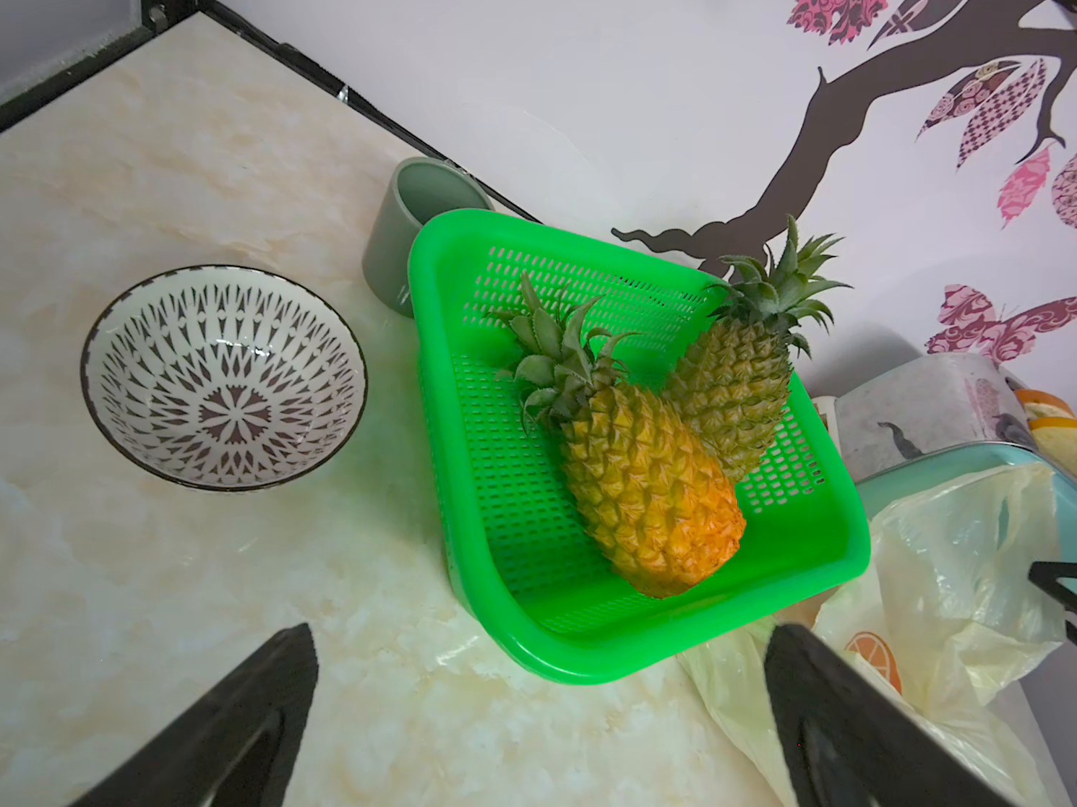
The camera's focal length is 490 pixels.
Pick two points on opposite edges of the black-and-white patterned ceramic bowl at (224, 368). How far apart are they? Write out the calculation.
True span ~ 10.5 cm
Opposite edges: (224, 266), (224, 490)
Span in pixels = 490 - 266 = 224 px
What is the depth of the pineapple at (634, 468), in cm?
31.2
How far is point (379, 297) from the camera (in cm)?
35.9
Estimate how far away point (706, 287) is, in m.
0.430
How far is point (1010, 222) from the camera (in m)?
0.520
